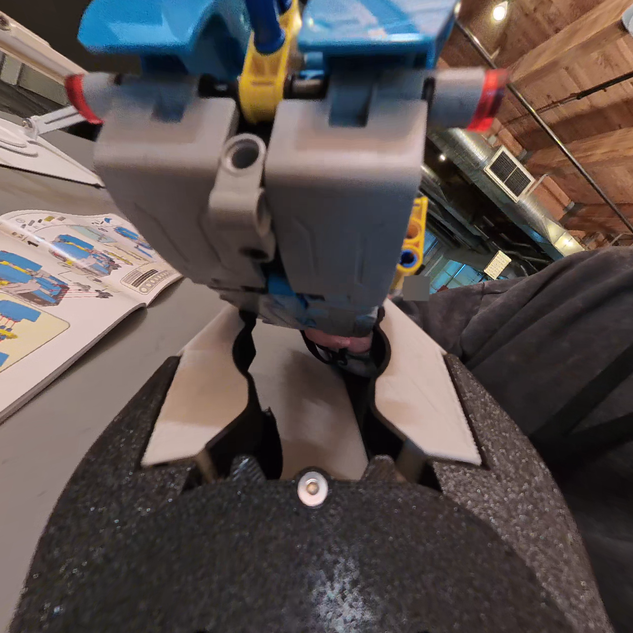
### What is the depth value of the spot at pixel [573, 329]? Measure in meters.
0.273 m

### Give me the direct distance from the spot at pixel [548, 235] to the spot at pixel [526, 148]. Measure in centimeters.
125.1 cm

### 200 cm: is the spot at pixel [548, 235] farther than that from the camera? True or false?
True

